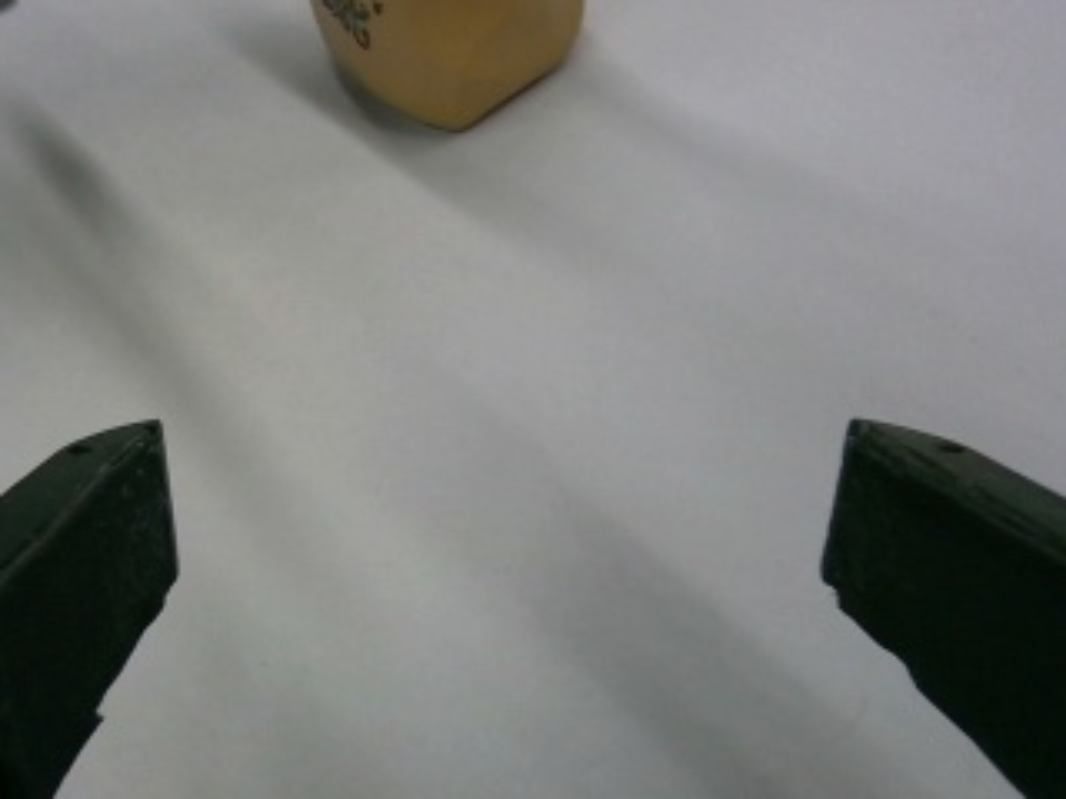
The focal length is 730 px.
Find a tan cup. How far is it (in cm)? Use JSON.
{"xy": [444, 58], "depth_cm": 18.6}
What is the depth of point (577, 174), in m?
0.20
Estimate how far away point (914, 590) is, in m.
0.08
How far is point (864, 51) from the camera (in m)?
0.20
